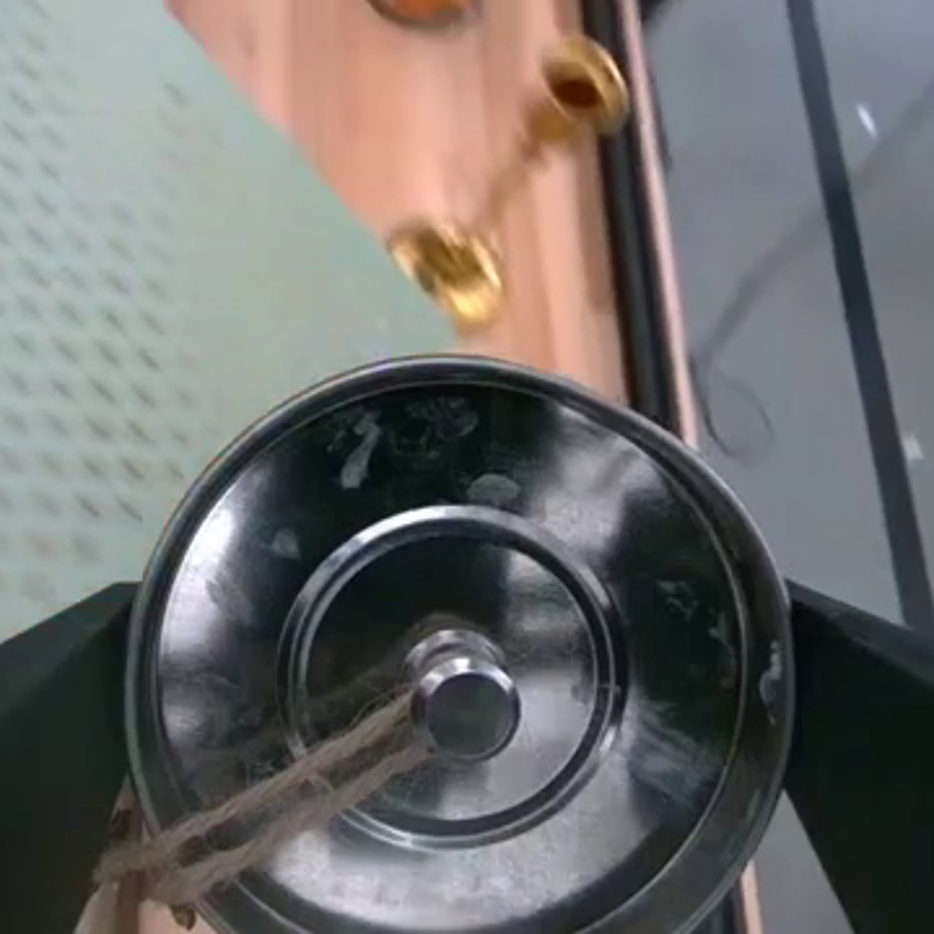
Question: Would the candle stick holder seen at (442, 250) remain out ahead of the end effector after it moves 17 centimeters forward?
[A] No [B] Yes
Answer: [B] Yes

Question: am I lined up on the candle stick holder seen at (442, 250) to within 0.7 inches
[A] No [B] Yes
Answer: [A] No

